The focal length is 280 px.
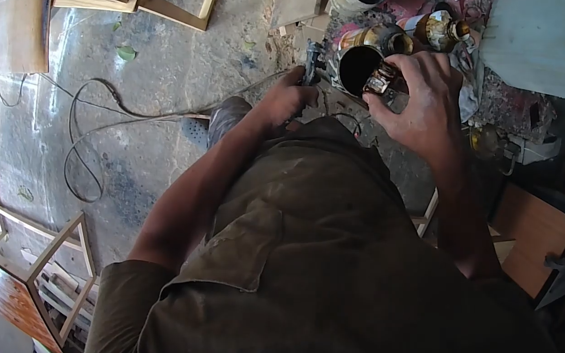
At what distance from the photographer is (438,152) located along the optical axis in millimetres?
294

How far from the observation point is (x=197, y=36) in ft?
3.71

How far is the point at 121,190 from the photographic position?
138.6cm

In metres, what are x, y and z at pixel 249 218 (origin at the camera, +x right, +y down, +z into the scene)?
(-0.035, 0.044, 0.293)

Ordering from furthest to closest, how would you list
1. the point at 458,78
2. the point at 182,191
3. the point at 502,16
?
1. the point at 502,16
2. the point at 182,191
3. the point at 458,78

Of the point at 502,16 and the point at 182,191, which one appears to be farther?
the point at 502,16

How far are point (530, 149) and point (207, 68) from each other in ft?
6.09

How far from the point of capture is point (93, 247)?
1.49 metres

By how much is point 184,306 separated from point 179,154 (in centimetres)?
122.3

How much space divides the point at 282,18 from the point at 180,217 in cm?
87.5

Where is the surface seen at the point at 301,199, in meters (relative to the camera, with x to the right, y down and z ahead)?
(0.020, 0.024, 0.297)

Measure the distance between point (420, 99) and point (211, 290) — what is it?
11.20 inches

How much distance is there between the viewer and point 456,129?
0.29 metres

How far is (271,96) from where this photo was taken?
1.350 ft

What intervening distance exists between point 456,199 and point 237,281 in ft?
0.91

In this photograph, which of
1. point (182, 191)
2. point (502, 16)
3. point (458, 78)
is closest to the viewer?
point (458, 78)

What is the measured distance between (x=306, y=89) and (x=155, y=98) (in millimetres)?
1073

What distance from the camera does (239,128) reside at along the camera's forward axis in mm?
398

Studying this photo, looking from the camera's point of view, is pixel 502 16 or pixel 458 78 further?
pixel 502 16

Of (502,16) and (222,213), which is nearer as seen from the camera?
(222,213)

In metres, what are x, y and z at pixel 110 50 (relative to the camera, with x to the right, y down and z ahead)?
(-0.920, -0.603, 1.133)

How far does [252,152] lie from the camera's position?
425 mm

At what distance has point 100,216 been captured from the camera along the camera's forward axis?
4.685ft
